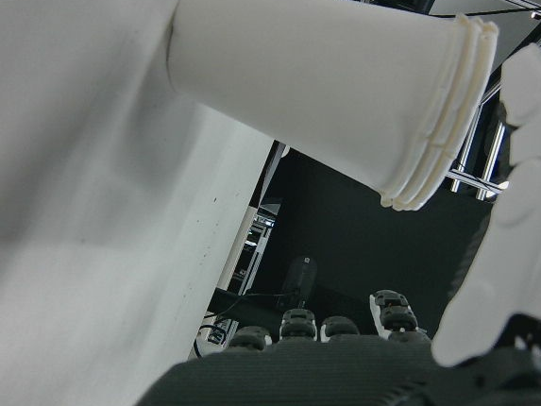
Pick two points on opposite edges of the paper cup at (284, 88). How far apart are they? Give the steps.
Real size ≈ 12.1 cm
Edge pixels: (169, 69), (471, 120)
Size in pixels = sqrt((471 - 169)^2 + (120 - 69)^2) = 306 px
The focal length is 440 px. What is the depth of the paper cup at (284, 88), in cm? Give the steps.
Distance = focal length * real size / size in pixels = 440 * 12.1 / 306 = 17.4 cm
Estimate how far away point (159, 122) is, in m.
0.19
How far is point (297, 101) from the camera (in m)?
0.17
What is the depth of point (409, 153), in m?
0.17
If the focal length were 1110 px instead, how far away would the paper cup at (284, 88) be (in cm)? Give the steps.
Distance = focal length * real size / size in pixels = 1110 * 12.1 / 306 = 43.9 cm
